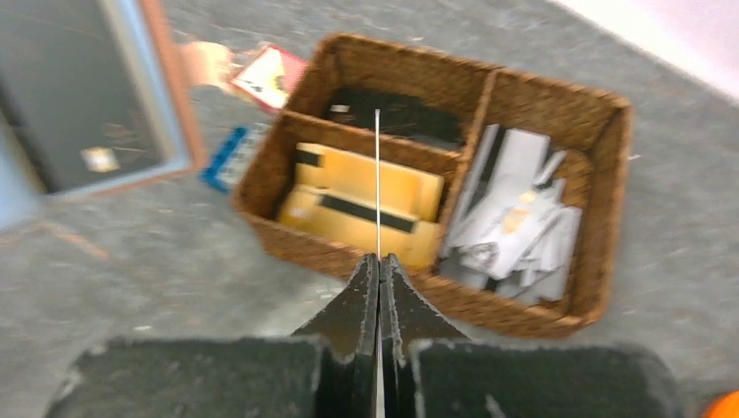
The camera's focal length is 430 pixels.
How far into the scene is the spot at pixel [503, 171], counting from the camera? In metres, please. Roughly is fine. Tell me briefly. -> About 0.37 meters from the camera.
Estimate how far from the lens the spot at pixel [294, 23] is. In metres, please. Roughly is fine. Tell me briefly. -> 0.50 meters.
If you measured from the camera, would the spot at pixel [107, 192] or the spot at pixel [205, 40] be closer? Tell me briefly. -> The spot at pixel [107, 192], it seems.
closest to cam between the spot at pixel [471, 18] and the spot at pixel [284, 172]? Tell me briefly. -> The spot at pixel [284, 172], by the look of it.
